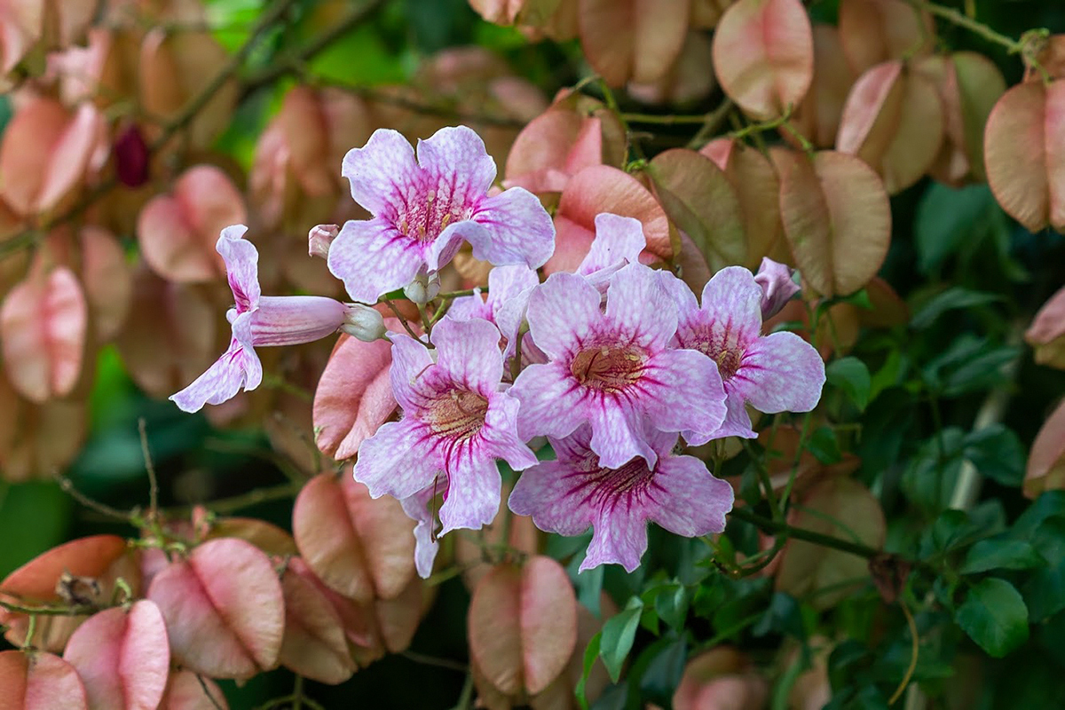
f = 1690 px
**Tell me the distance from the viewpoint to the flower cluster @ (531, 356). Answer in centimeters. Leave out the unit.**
47.7

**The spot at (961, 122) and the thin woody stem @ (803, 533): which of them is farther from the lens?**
spot at (961, 122)

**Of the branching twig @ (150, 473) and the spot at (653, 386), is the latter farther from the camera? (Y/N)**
N

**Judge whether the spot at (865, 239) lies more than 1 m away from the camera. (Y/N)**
N

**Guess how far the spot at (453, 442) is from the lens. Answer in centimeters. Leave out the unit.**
46.0

